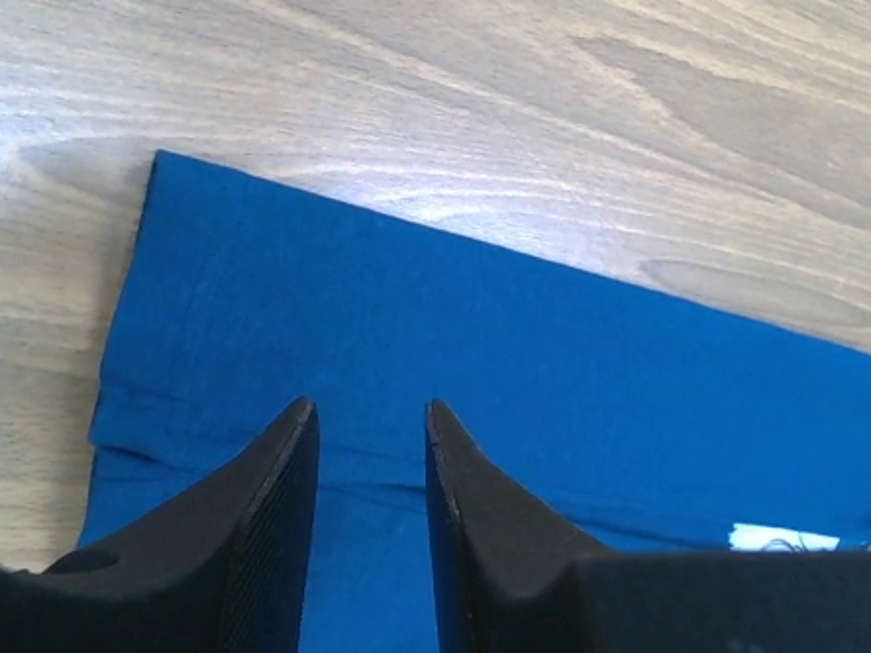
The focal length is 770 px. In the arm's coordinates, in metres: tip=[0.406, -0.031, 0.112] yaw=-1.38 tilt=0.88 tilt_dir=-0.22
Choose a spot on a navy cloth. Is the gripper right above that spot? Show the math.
Navy cloth: at (666, 420)
Going straight down, the gripper lands at: (248, 355)
Error right in the image ≈ 0.167 m
Error up in the image ≈ -0.036 m
Image right, in the arm's axes = (cos(yaw), sin(yaw)) = (cos(-1.38), sin(-1.38)) = (0.190, -0.982)
Image up, in the arm's axes = (-sin(yaw), cos(yaw)) = (0.982, 0.190)
Move = error right × image right + error up × image up = 0.167 × (0.190, -0.982) + (-0.036) × (0.982, 0.190) = (-0.004, -0.171) m
New position = tip + move = (0.406, -0.031) + (-0.004, -0.171) = (0.402, -0.202) m
Length of the move = √((-0.004)² + (-0.171)²) = 0.171 m
Lined up (within 0.02 m)? 0.171 ≥ 0.02, so no
